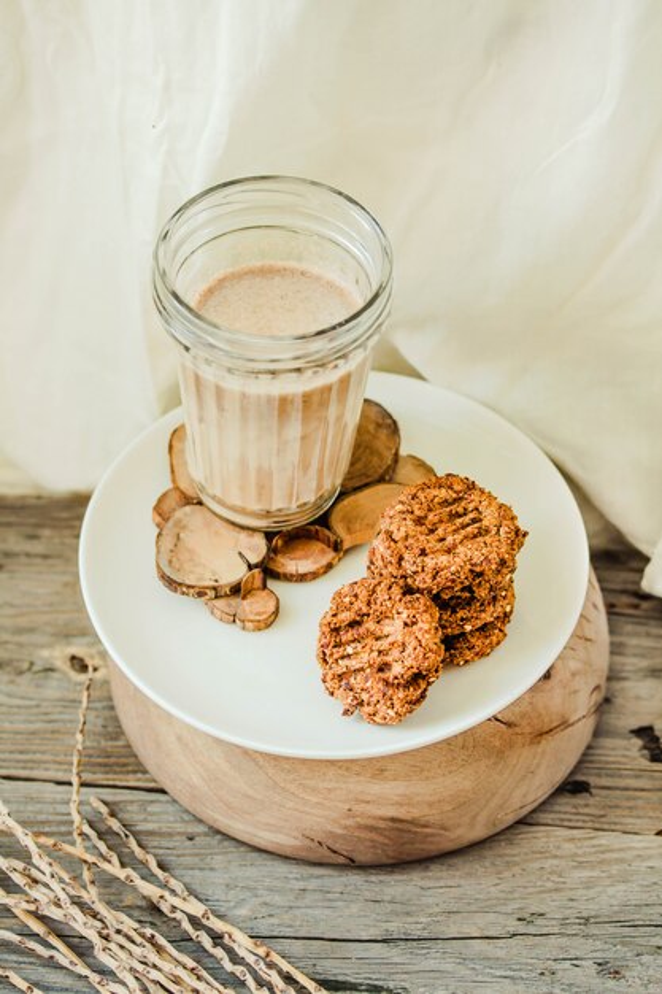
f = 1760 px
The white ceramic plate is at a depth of 27.4 inches.
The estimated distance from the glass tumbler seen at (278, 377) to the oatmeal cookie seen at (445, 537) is 3.5 inches.
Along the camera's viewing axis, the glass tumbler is 26.0 inches out.
